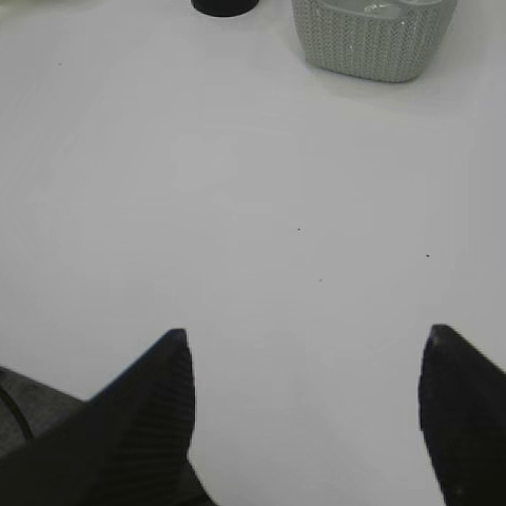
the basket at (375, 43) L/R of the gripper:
right
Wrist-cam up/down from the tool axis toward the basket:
up
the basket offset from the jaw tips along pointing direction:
15 inches
